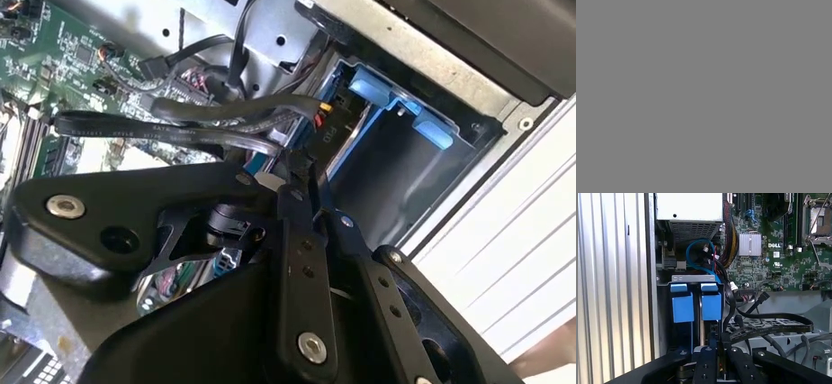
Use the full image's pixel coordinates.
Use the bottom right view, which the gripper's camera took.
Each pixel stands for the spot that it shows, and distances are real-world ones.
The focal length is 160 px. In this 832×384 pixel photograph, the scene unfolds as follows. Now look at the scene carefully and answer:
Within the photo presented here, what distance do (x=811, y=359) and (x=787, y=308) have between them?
0.468 ft

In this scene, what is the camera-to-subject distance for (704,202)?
0.15 metres

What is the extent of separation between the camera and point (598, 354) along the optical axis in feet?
0.97

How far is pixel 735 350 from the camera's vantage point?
11.5 cm

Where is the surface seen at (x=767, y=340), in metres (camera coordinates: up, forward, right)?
(-0.071, 0.223, 0.089)

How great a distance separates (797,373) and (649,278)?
5.05 inches

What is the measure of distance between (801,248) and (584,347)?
17.85 inches

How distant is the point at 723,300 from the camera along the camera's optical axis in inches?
7.01

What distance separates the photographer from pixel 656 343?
0.15 metres

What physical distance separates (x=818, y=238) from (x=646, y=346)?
0.41 metres

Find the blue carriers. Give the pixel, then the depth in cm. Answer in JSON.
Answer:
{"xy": [711, 307], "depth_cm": 16.3}

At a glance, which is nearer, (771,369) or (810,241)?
(771,369)

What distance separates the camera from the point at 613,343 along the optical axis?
0.30 m

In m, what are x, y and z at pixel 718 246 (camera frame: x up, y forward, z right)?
(0.075, 0.269, 0.022)

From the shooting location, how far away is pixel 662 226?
0.515 ft

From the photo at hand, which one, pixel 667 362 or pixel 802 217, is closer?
pixel 667 362

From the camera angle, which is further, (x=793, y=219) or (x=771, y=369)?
(x=793, y=219)

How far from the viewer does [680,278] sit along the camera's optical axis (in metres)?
0.16
